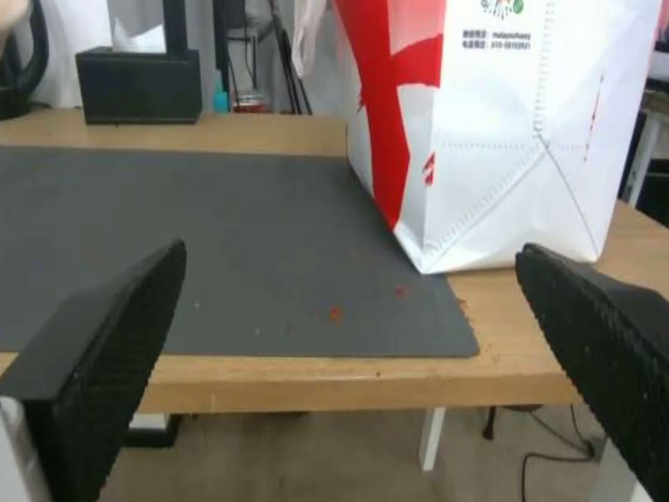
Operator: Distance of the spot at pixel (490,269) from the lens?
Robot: 352mm
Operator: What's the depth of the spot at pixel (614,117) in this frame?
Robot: 336mm
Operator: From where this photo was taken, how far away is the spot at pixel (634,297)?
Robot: 90mm
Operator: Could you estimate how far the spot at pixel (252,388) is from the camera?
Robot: 225mm
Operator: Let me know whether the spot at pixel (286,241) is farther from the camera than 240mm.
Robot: yes
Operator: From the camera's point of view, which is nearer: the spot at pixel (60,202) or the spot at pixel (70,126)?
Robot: the spot at pixel (60,202)
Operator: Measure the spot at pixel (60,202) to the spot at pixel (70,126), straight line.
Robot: 314mm
